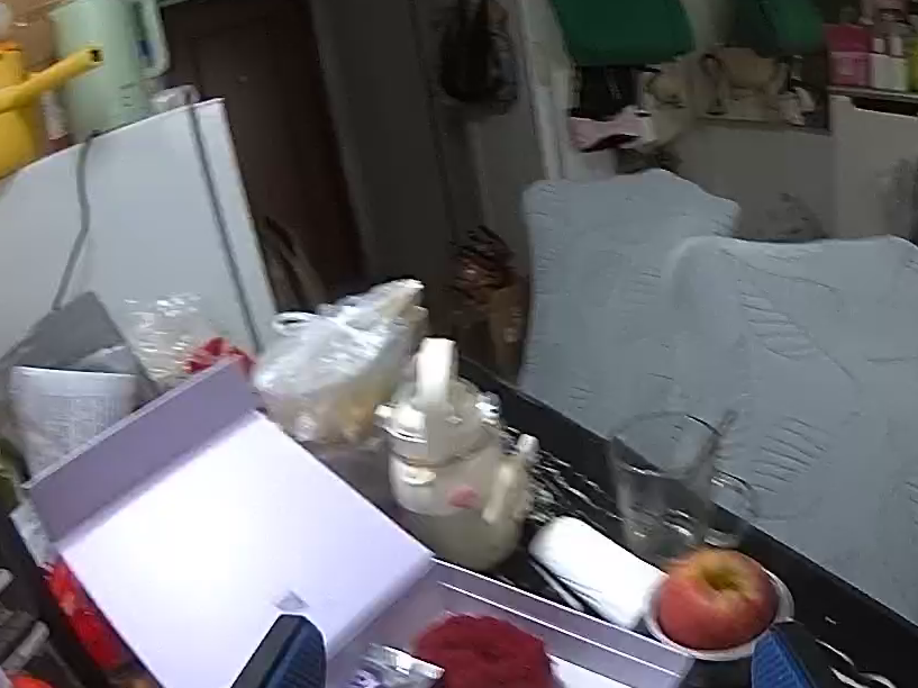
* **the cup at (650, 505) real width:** 73mm
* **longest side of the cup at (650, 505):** 119mm
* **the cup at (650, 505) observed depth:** 512mm
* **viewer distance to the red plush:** 424mm
